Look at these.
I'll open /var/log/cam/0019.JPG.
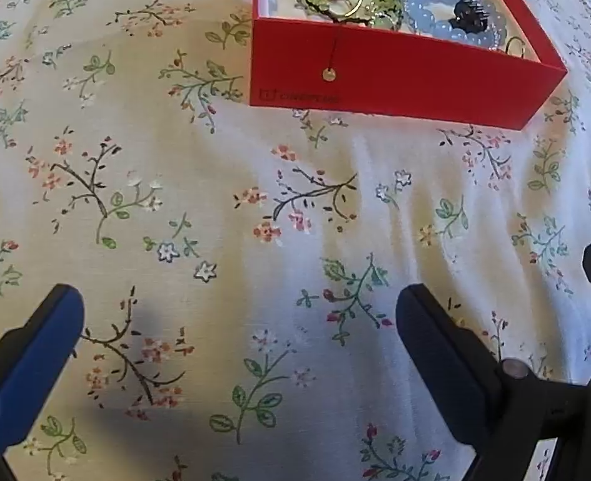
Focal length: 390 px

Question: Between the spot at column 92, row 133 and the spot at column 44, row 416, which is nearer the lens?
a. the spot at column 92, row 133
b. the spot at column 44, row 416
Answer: b

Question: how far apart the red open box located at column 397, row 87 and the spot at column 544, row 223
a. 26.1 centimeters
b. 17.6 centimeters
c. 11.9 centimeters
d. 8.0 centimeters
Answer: c

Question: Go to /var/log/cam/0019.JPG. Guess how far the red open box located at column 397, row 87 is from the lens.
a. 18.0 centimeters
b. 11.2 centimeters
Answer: a

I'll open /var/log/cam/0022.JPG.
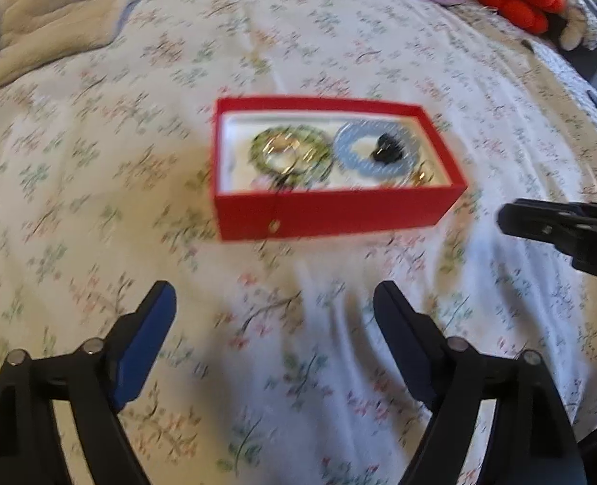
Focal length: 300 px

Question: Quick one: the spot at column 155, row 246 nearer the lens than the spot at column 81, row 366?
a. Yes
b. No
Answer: b

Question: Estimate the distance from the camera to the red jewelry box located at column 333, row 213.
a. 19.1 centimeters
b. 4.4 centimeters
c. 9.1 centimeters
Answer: a

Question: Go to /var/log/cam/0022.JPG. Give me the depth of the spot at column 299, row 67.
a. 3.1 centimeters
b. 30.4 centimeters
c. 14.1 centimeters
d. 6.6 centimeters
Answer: b

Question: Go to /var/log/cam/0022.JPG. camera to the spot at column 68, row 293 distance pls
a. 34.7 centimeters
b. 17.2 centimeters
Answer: b

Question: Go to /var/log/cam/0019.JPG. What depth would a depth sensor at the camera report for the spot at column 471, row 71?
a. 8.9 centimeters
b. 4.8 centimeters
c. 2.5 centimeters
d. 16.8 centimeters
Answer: d

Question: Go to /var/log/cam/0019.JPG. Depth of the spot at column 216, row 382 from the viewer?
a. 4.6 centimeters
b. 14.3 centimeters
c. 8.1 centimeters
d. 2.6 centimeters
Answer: b

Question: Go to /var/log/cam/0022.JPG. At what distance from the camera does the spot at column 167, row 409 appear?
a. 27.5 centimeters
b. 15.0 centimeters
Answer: b

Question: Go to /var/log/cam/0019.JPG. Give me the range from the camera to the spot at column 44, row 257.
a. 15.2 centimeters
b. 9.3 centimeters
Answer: a

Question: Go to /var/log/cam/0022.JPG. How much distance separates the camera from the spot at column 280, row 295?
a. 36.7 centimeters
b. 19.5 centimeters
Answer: b

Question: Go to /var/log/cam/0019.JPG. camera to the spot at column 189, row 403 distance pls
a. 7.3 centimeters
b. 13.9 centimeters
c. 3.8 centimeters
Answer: b

